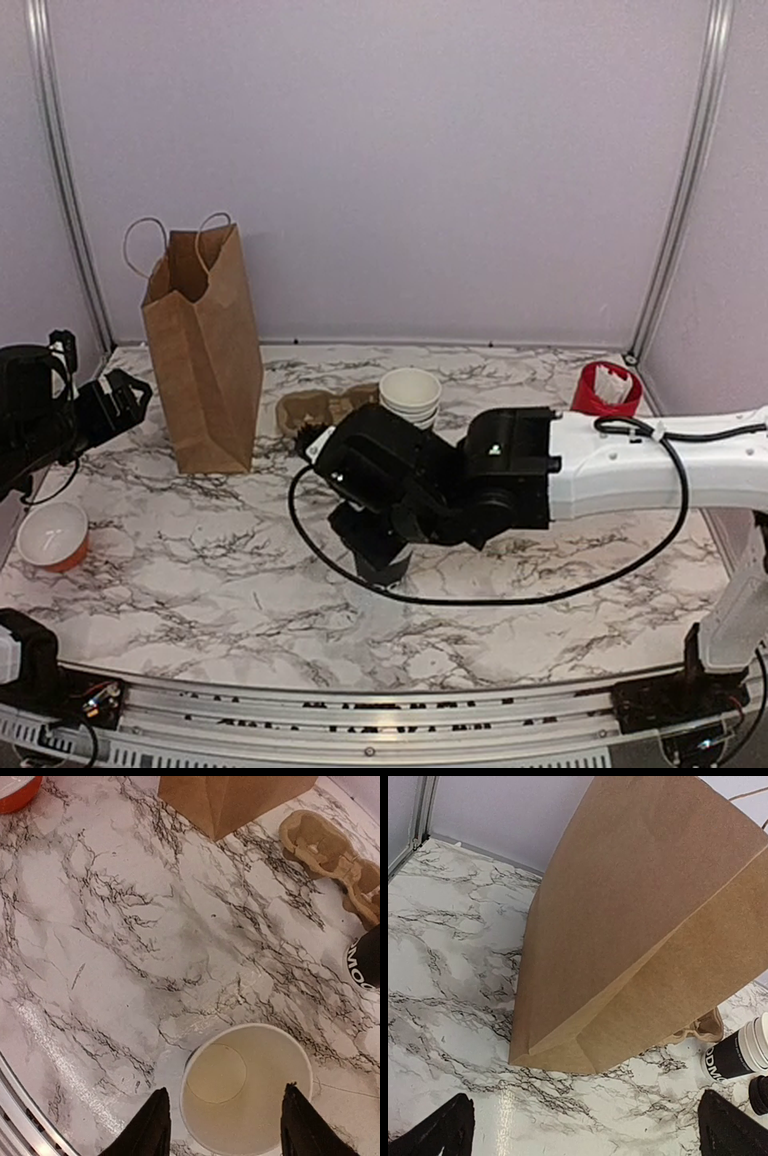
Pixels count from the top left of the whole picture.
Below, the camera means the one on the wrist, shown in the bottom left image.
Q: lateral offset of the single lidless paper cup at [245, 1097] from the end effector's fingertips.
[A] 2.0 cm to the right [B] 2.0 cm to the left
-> A
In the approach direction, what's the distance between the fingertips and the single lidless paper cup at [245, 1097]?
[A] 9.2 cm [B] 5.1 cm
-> A
